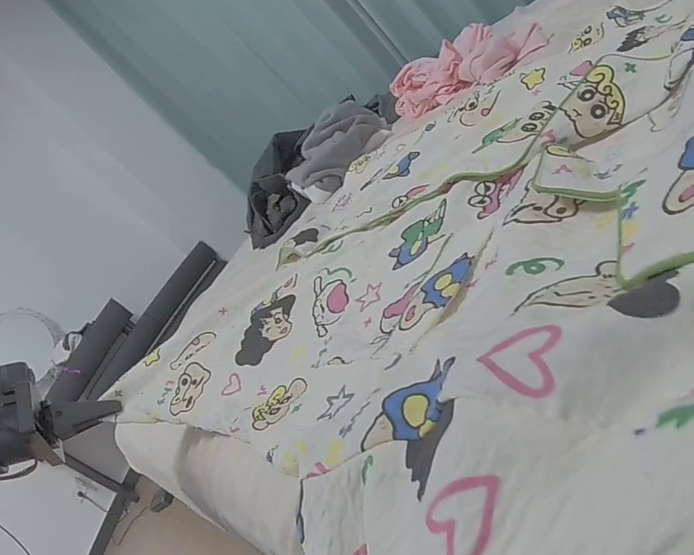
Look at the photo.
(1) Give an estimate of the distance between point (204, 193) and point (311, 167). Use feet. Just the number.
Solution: 8.0
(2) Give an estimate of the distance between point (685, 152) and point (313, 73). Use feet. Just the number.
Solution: 7.3
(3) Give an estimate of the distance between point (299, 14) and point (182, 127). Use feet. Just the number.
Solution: 4.2
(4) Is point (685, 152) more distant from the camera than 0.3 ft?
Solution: Yes
